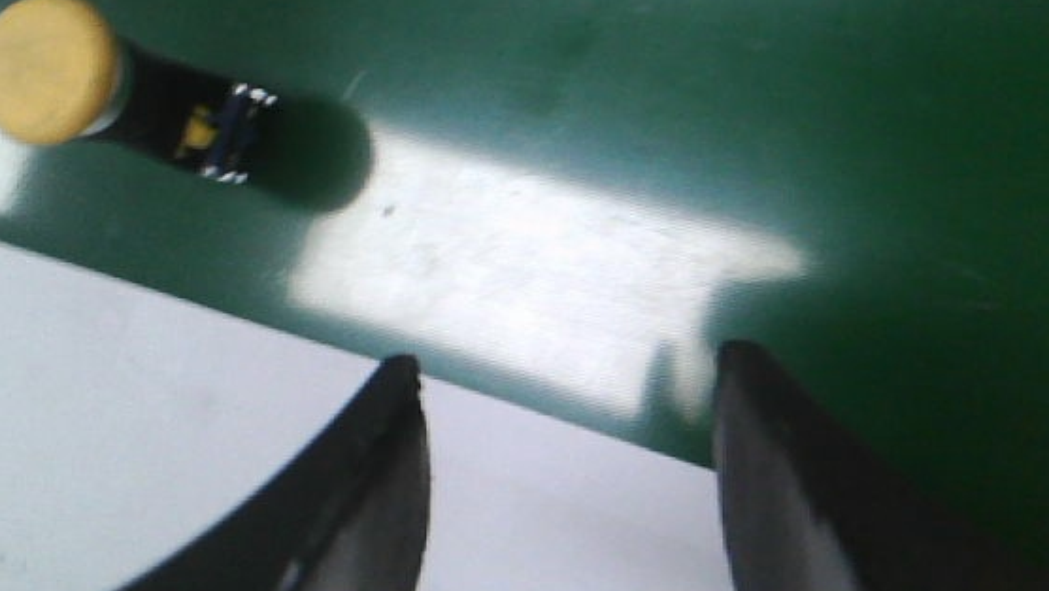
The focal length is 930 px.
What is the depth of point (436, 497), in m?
0.331
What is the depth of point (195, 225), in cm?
28.8
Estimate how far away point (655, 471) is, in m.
0.315
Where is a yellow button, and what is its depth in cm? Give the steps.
Pixel: (48, 61)
Endpoints: (7, 133), (89, 4)
Apparent size = √((89 - 7)² + (133 - 4)²) = 153 px
Actual size ≈ 3.3 cm
Distance = focal length · actual size / apparent size = 930 · 3.3 / 153 = 20.1 cm
